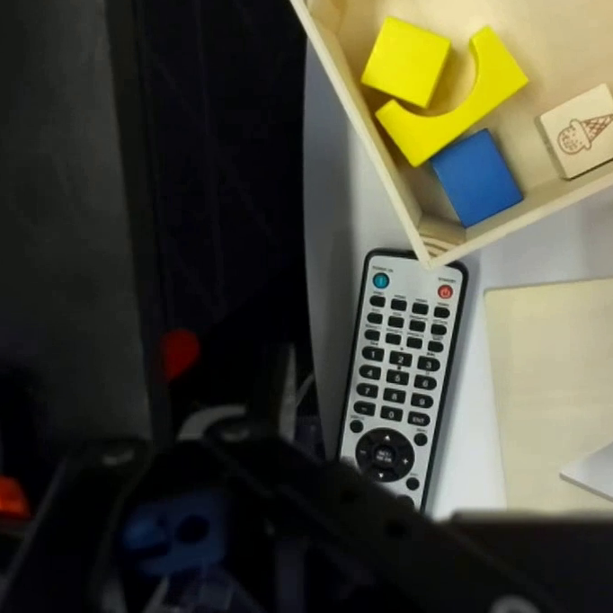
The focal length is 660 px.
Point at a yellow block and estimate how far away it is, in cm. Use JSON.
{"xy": [408, 61], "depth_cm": 28.4}
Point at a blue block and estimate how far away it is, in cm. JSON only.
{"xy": [477, 178], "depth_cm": 30.4}
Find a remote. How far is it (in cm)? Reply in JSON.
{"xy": [398, 370], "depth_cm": 32.8}
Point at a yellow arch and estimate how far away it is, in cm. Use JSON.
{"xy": [453, 113], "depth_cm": 28.9}
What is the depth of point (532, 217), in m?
0.264
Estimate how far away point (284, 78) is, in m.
1.113
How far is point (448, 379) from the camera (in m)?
0.326
